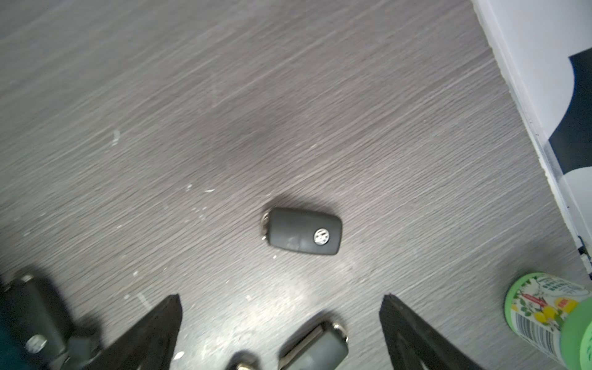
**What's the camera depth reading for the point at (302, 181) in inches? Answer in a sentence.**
It's 7.4 inches away.

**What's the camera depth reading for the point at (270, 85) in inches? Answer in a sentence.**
It's 7.2 inches away.

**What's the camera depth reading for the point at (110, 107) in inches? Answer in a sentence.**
It's 7.1 inches away.

